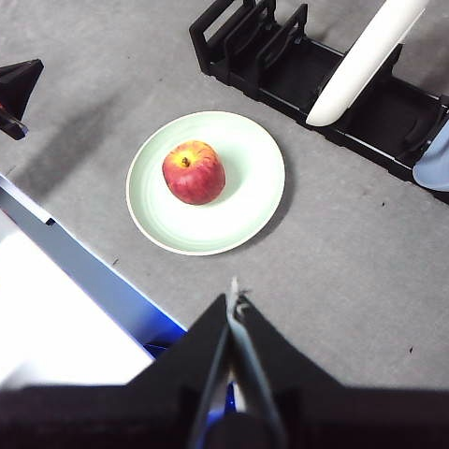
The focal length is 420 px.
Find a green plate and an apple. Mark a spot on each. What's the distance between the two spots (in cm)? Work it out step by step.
Green plate: at (211, 228), depth: about 51.7 cm
Apple: at (193, 168), depth: about 47.6 cm
Difference across the image: about 7.1 cm
Depth difference = 51.7 - 47.6 = 4.1 cm
Straight-line distance = sqrt(difference across the image^2 + depth difference^2) = sqrt(7.1^2 + 4.1^2) = 8.2 cm
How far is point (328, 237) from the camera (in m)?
0.496
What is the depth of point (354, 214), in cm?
50.2
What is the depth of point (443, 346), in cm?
43.2
